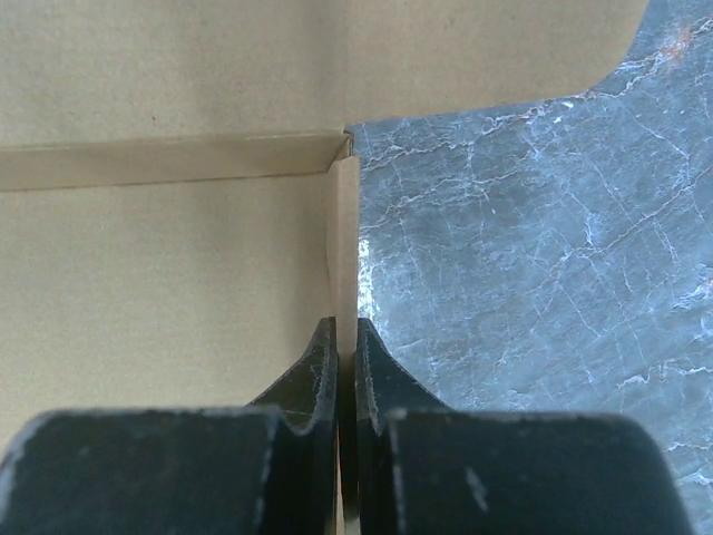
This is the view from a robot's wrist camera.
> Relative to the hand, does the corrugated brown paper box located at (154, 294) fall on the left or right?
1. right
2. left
2
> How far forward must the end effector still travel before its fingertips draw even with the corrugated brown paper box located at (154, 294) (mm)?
12 mm
